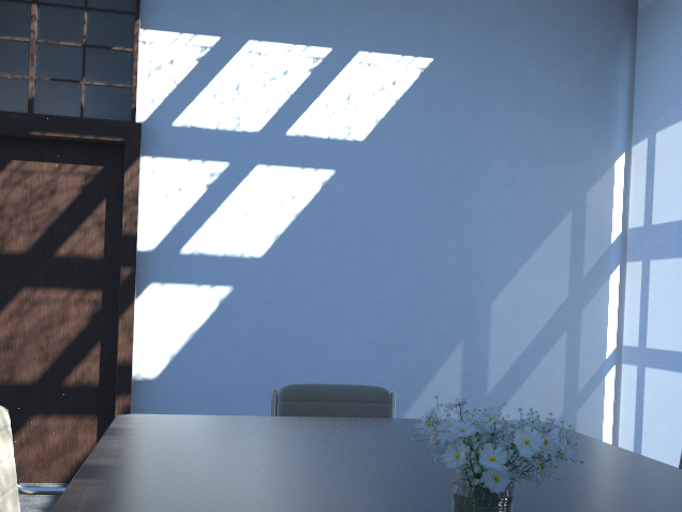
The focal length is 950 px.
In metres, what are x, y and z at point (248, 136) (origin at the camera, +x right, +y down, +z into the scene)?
(-0.63, -0.82, 6.70)

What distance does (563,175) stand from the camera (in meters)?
7.03

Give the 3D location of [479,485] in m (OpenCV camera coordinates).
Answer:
(0.27, 0.44, 1.78)

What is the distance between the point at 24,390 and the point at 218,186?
74.1 inches

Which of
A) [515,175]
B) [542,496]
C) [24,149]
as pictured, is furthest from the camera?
[515,175]

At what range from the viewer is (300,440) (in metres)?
3.25

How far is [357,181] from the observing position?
22.3 feet

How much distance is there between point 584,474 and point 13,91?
4.98 meters

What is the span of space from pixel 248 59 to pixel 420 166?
55.6 inches

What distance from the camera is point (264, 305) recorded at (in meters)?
6.67

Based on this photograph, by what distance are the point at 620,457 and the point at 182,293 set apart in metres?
4.06

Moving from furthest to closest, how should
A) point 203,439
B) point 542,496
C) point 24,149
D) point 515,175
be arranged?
1. point 515,175
2. point 24,149
3. point 203,439
4. point 542,496

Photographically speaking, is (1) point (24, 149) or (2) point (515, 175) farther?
(2) point (515, 175)

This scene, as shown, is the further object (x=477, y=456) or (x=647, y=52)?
(x=647, y=52)

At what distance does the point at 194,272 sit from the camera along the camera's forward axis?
6608mm

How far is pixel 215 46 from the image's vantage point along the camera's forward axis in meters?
6.70

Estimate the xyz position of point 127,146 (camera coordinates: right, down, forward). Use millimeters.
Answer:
(-1414, -720, 6497)

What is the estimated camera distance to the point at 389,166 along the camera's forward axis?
684cm

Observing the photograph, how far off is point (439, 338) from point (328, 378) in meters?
0.85

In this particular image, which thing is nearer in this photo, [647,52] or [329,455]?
[329,455]

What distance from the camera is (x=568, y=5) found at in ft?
23.3

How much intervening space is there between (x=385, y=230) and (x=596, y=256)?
163 cm

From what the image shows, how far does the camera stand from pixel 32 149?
6548 mm
